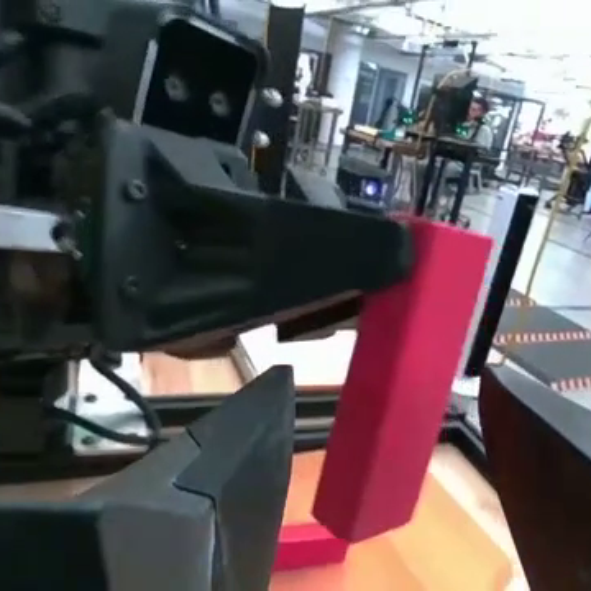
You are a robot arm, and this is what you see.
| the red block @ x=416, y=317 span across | 2.6 centimetres |
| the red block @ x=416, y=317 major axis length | 7.7 centimetres |
